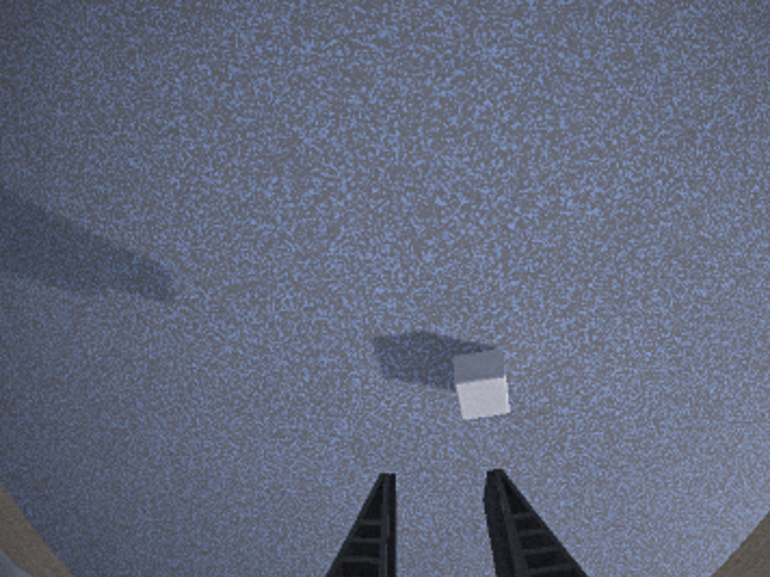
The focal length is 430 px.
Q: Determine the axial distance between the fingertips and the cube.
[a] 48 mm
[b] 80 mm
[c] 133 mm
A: [a]
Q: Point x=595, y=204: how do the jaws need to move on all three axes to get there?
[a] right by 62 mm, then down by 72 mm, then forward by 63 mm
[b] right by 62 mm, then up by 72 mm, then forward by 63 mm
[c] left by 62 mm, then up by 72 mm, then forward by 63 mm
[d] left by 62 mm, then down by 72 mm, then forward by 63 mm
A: [b]
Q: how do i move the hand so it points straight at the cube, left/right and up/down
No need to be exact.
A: right by 19 mm, then up by 4 mm
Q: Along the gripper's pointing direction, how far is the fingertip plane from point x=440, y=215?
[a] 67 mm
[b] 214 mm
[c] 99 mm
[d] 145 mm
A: [a]
